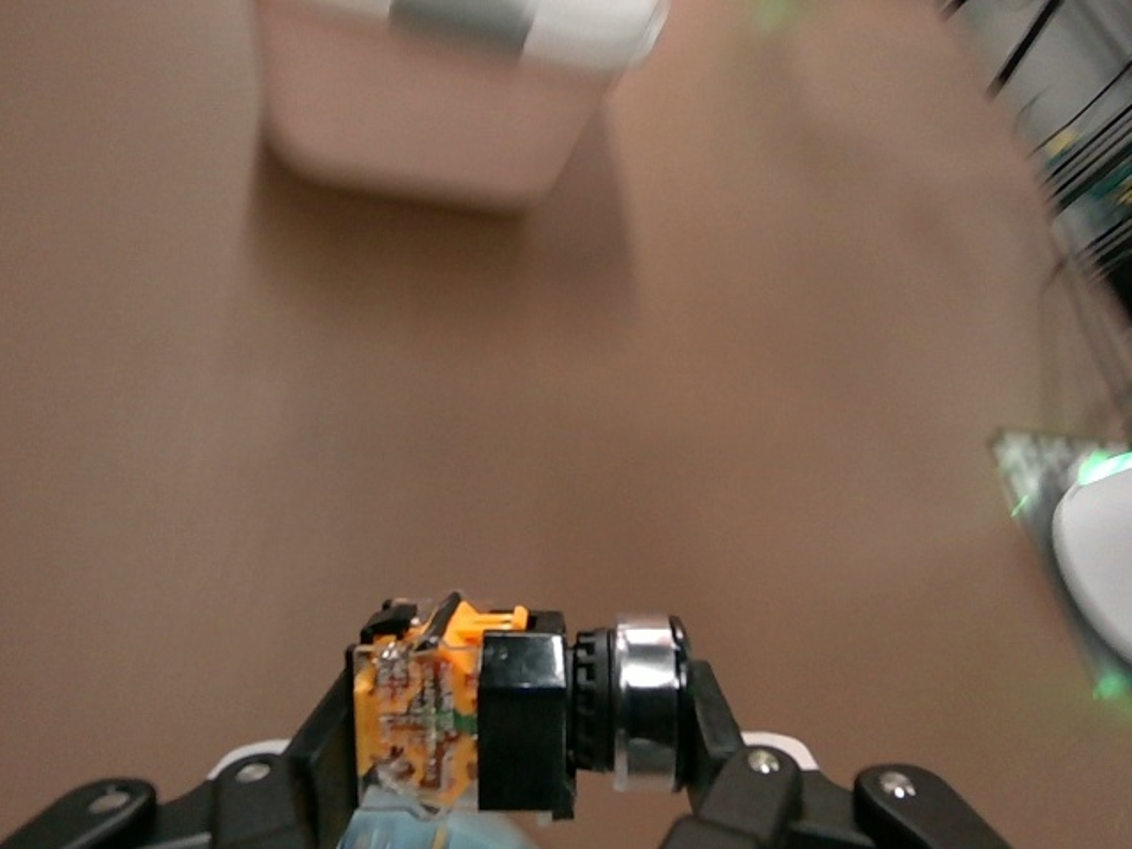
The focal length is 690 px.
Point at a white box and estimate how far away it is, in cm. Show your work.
Position in the image: (466, 101)
Edges: (266, 104), (598, 104)
Apparent size = 598 - 266 = 332 px
Physical size ~ 19.6 cm
Depth = focal length * physical size / apparent size = 690 * 19.6 / 332 = 40.7 cm
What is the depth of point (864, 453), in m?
0.479
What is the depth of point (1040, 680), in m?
0.435
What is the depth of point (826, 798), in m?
0.110
